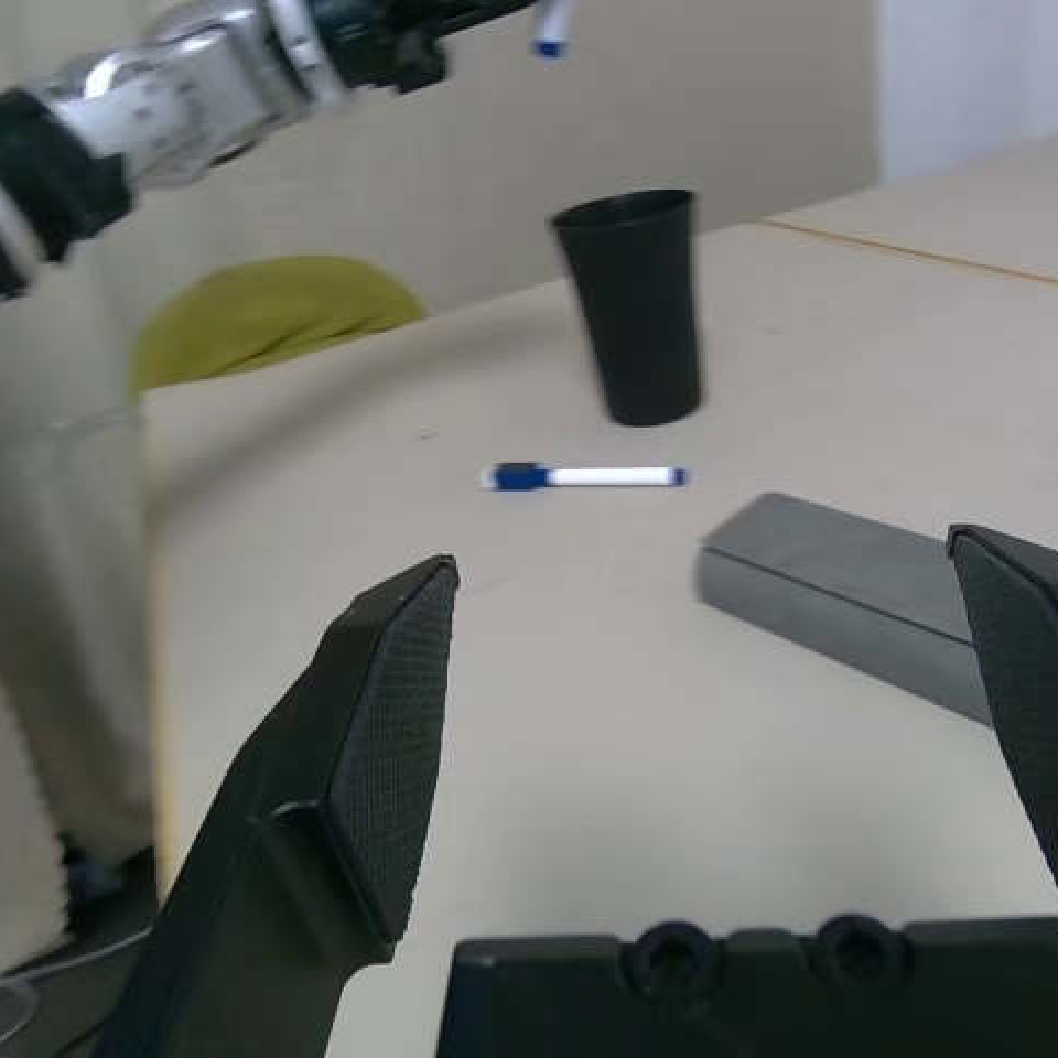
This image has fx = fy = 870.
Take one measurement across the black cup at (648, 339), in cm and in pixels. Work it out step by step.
Physical span: about 13.4 cm
Edges: (620, 196), (665, 421)
Span in the image = sqrt((665 - 620)^2 + (421 - 196)^2) = 229 px
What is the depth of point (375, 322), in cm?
103.1
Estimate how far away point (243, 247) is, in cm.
109.0
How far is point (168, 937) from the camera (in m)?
0.07
